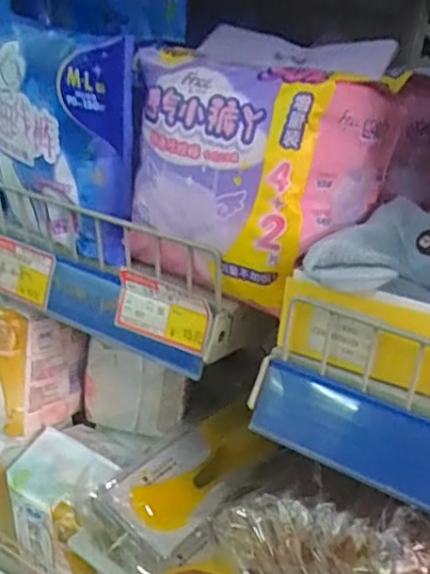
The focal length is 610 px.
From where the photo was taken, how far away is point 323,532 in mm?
380

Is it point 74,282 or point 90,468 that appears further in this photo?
point 90,468

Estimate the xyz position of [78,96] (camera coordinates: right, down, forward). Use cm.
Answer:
(-8.0, -11.2, 37.7)

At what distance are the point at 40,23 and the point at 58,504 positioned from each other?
33.8 cm

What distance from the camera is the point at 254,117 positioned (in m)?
0.327

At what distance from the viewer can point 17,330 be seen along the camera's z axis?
47.8cm

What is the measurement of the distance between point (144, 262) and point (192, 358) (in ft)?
0.266

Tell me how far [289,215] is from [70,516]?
0.933 feet

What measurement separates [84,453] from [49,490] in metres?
0.039

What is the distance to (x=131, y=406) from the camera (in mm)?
532

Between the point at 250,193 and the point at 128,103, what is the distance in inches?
3.88

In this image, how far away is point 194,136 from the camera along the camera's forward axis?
34.9 cm

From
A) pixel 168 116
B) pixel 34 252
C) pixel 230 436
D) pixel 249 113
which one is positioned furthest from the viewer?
pixel 230 436

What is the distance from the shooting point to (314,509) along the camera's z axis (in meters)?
0.389

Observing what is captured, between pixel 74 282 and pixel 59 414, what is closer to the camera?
pixel 74 282

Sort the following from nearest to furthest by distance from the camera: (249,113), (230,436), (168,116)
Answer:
(249,113) < (168,116) < (230,436)

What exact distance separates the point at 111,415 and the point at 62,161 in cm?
23.8

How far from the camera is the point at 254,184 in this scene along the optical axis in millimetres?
332

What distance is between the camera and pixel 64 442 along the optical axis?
0.504m

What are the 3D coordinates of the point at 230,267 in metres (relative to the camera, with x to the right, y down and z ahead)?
(0.009, -0.011, 0.356)

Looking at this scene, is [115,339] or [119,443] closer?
[115,339]

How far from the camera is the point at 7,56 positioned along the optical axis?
396mm

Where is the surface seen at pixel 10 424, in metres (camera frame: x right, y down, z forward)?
(-0.167, 0.113, 0.501)
